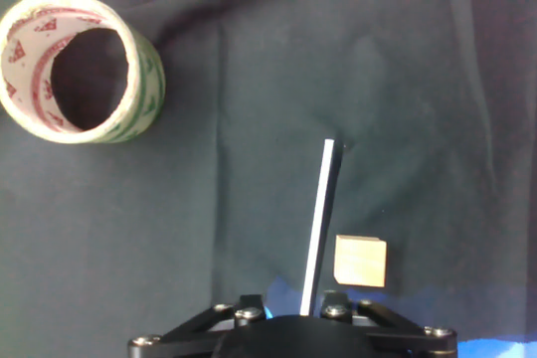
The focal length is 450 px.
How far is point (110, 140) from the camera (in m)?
0.29
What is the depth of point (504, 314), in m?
0.32
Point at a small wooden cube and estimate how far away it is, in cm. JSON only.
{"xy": [362, 261], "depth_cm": 29.5}
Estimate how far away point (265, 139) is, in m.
0.32
